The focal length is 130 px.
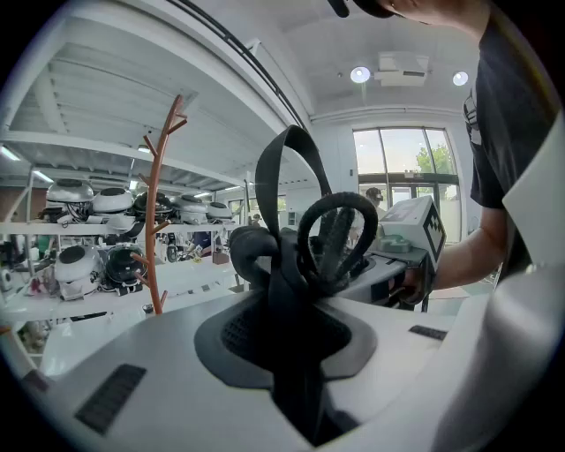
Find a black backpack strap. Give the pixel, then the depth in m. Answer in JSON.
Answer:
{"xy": [285, 290], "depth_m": 0.088}

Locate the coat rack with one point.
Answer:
(151, 208)

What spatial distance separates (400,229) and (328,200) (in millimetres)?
144

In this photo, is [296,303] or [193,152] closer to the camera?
[296,303]

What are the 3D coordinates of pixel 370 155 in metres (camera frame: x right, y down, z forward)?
(2.975, -2.401, 3.846)

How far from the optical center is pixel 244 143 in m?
2.280

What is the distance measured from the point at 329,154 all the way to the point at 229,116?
3.658 m

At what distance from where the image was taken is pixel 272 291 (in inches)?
3.50

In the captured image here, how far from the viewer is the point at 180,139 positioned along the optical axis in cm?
180.2

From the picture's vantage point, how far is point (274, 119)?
5.220 ft

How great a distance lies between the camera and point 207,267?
4.109ft

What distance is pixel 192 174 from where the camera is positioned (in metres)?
0.977

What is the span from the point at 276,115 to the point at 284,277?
224.0cm

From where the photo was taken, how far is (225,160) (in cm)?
292.0

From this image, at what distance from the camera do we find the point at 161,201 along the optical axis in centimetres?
76.9

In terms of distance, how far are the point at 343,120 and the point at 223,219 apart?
5177 mm

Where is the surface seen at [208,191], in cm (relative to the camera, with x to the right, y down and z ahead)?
(-101.9, -46.1, 163.8)

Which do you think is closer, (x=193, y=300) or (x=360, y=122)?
(x=193, y=300)
